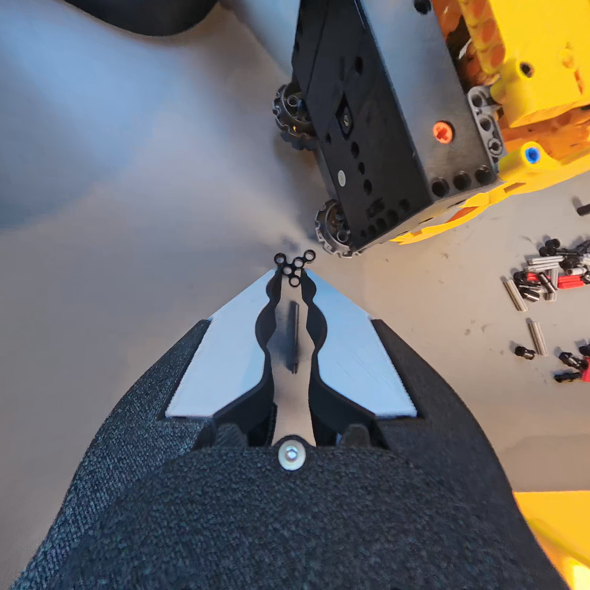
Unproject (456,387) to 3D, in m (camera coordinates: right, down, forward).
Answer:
(0.107, 0.061, 0.165)

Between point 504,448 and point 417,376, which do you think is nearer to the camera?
point 417,376

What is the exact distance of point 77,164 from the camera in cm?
16.1

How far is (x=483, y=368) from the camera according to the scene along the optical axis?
16.8cm

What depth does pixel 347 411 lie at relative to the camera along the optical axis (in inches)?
2.63

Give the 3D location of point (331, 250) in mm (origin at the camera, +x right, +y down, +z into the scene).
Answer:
(23, -28, 156)

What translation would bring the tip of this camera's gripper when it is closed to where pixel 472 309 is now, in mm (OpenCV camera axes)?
(123, 25, 19)

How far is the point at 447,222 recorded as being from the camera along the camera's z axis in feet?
0.430

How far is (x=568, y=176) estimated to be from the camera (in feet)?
0.272

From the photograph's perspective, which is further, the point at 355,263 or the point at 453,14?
the point at 355,263

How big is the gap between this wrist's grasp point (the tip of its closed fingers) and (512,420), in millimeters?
175

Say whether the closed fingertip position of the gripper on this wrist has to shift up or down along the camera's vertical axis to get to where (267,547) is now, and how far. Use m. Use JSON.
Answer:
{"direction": "down", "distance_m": 0.055}

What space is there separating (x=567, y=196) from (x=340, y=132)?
20.2cm

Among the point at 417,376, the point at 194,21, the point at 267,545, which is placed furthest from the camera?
the point at 194,21

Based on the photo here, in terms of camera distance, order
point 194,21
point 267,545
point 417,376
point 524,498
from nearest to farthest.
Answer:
1. point 267,545
2. point 417,376
3. point 524,498
4. point 194,21

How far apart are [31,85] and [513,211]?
34.5 cm

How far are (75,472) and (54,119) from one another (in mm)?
219

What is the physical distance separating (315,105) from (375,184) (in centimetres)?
5.9

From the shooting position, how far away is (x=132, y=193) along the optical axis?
162 millimetres

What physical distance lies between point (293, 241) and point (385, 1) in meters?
0.110

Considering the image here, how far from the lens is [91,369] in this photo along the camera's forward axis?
14.8 cm

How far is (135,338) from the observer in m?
0.152

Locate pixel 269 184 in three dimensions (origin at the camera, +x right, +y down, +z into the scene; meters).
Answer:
(-0.017, -0.076, 0.170)

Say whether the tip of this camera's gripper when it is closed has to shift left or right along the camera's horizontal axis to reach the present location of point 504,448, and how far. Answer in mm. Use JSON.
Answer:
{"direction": "right", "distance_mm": 137}

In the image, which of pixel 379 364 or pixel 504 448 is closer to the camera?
pixel 379 364

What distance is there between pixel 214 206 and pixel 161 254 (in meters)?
0.046

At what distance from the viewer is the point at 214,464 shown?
5.0cm
